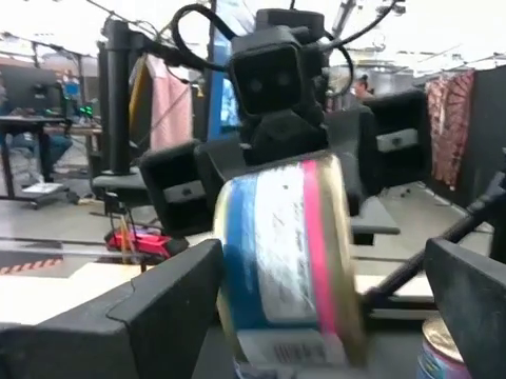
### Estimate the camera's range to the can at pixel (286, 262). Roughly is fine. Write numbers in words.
Ten centimetres.

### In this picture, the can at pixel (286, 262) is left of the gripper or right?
Left.

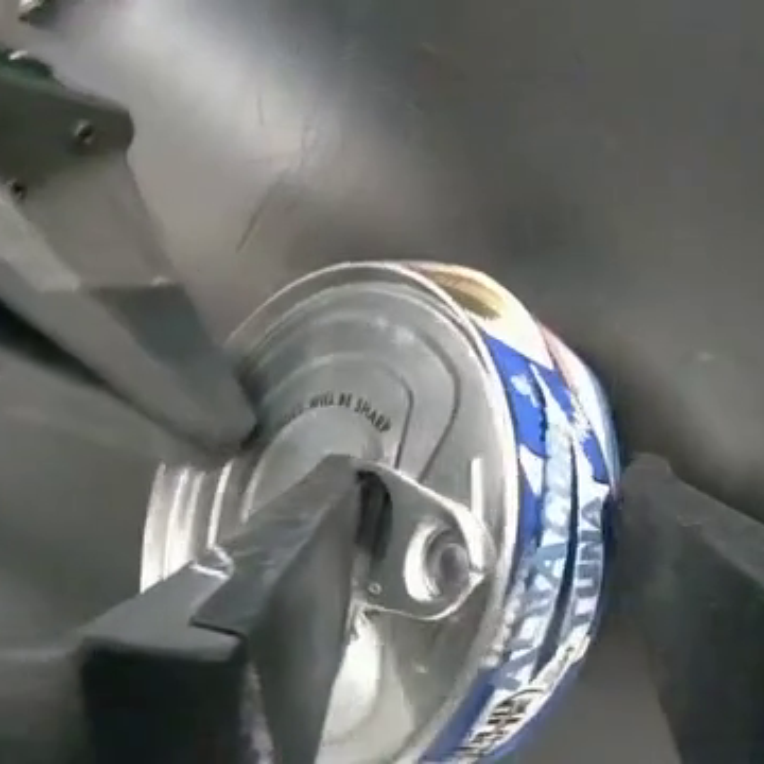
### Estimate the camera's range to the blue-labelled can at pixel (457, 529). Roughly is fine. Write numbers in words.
Ten centimetres.

